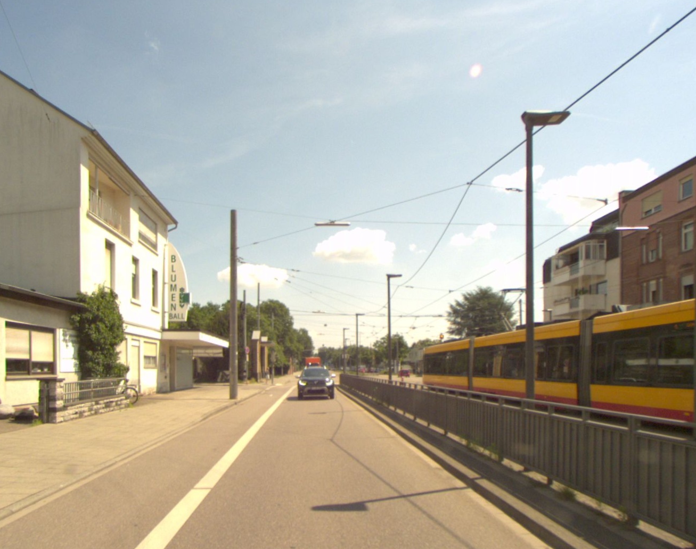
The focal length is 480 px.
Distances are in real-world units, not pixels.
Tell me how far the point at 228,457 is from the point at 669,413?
35.2 ft

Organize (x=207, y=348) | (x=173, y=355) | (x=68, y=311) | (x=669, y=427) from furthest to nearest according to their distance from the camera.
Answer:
1. (x=207, y=348)
2. (x=173, y=355)
3. (x=68, y=311)
4. (x=669, y=427)

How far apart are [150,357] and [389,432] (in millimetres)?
17023

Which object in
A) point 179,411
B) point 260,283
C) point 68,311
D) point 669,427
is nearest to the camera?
point 669,427

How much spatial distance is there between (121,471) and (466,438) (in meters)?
5.88

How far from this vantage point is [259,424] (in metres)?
13.5

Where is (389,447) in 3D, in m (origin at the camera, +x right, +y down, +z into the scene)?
(0.82, 3.48, 9.46)

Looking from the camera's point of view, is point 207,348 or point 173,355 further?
point 207,348

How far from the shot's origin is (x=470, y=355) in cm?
2726

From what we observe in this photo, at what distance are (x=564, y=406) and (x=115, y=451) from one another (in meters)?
14.6

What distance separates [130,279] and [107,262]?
2.07m

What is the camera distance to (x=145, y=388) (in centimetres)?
2255

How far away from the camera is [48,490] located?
589 centimetres

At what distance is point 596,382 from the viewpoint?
15303mm

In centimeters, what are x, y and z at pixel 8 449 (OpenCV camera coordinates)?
(-657, 330, 832)

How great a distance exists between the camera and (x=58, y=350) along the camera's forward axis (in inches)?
587

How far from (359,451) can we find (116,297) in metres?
14.6

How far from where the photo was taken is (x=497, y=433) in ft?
22.3

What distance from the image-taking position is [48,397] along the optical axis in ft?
36.3

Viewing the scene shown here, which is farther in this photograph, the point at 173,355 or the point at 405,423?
the point at 173,355

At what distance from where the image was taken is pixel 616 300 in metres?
40.1

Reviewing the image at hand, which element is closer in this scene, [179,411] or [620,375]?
[620,375]

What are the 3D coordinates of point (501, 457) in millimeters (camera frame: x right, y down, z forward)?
(2093, 2522, 6527)
